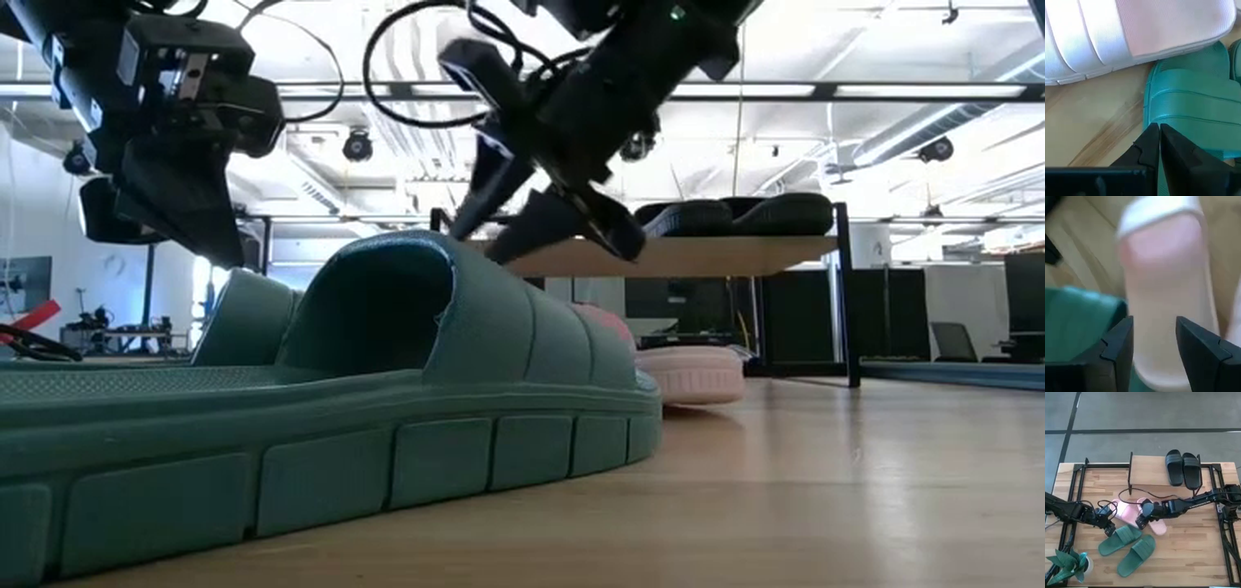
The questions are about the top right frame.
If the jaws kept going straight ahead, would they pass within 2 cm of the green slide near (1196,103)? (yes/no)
No

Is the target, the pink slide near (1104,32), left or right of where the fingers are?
Left

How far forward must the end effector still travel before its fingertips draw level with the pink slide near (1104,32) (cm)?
3.9 cm

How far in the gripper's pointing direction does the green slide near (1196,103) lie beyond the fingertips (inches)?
2.2 in

